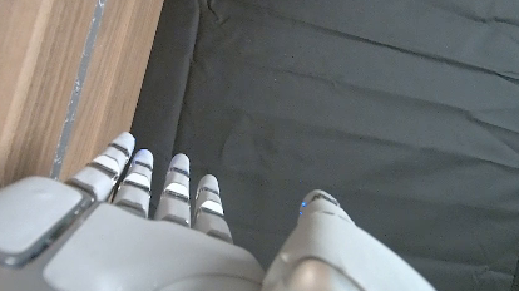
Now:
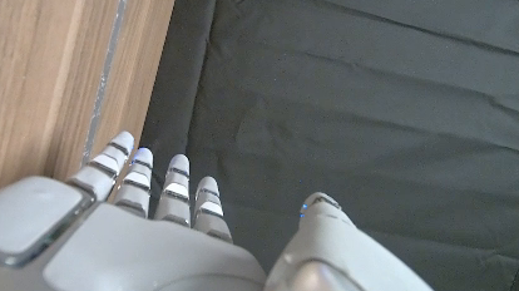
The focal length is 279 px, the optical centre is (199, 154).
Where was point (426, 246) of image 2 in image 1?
[419, 263]
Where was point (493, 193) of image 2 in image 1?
[479, 207]
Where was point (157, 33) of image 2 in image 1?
[140, 49]
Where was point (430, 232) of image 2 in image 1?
[421, 249]
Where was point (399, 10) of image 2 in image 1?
[374, 31]
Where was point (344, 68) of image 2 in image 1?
[325, 85]
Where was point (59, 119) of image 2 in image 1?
[25, 116]
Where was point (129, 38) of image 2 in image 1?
[108, 46]
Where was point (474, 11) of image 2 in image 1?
[444, 32]
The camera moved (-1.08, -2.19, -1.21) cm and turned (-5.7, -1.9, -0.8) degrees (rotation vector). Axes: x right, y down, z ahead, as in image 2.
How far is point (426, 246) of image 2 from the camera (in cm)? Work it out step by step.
Same point in image 1: (419, 263)
Lens distortion: small, but non-square pixels can throw off triangulation
Estimated depth ≈ 58.0 cm
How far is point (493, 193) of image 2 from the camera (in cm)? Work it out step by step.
Same point in image 1: (479, 207)
Lens distortion: small
Without the rotation = (479, 207) rotated by (5.7, 1.9, 0.8) degrees = (493, 184)
Disparity in y = 184 − 193 = -9 px, too small to triangulate
Estimated depth ≈ 57.5 cm
